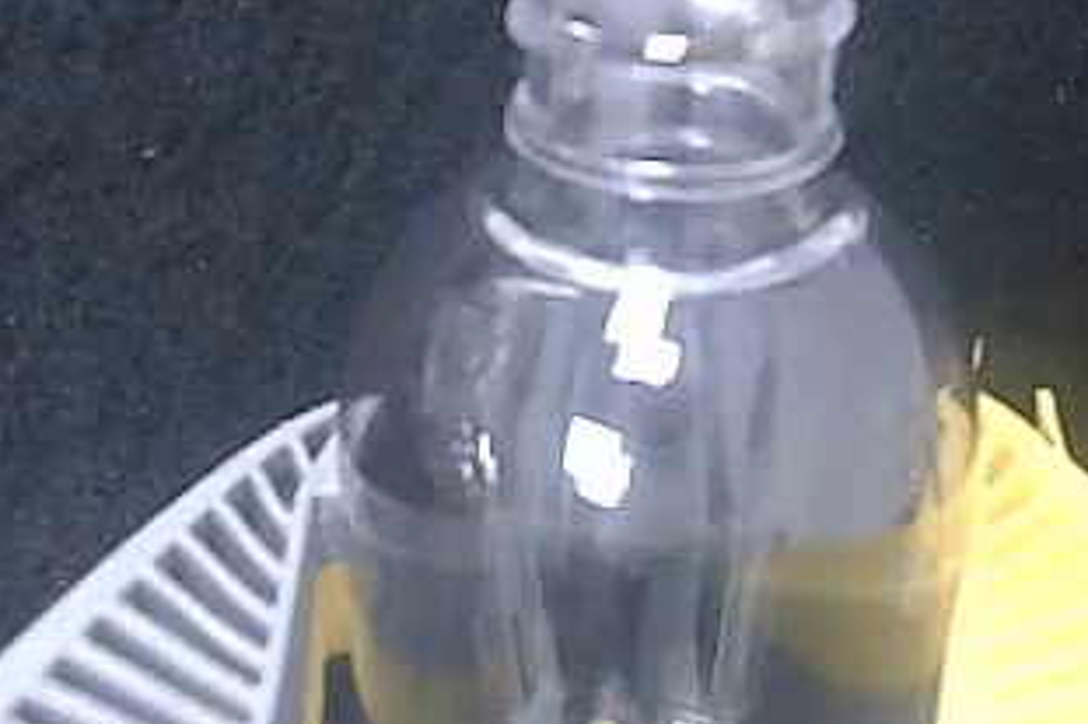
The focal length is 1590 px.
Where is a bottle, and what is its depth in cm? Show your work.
Location: (662, 403)
Endpoints: (344, 486), (963, 486)
Apparent size = 963 - 344 = 619 px
True size ~ 4.2 cm
Depth = focal length * true size / apparent size = 1590 * 4.2 / 619 = 10.8 cm
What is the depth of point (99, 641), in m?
0.100
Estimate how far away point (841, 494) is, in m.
0.103
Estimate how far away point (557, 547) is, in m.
0.101
